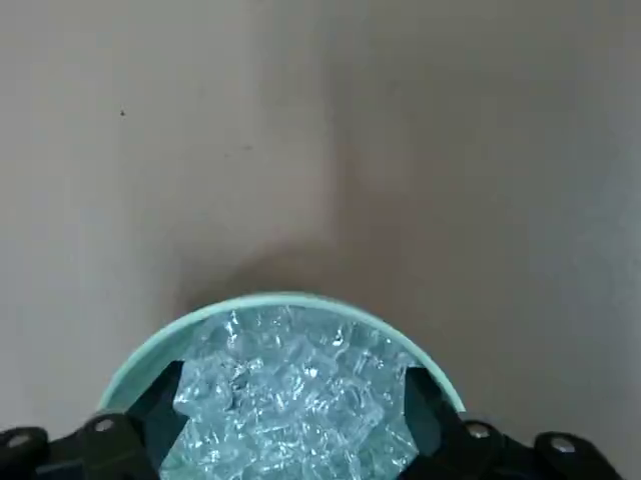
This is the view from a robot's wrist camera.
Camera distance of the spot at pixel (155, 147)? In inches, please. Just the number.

6.7

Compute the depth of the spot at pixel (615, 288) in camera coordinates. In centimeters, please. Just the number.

17.6

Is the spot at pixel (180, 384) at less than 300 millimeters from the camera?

Yes.

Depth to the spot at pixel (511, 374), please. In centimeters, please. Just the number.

18.2

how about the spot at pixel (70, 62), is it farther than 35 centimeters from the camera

No.

